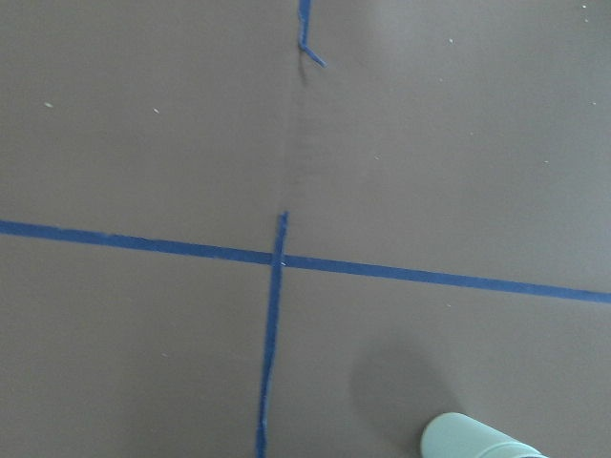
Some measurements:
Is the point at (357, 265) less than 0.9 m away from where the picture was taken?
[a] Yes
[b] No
a

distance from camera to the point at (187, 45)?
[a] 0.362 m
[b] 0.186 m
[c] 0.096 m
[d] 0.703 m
a

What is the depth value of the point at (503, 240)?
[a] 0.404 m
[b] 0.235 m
a

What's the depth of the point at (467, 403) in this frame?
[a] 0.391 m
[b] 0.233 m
a

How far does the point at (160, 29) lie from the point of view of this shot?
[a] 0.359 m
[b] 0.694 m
a

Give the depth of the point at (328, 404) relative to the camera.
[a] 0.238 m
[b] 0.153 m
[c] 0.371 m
c

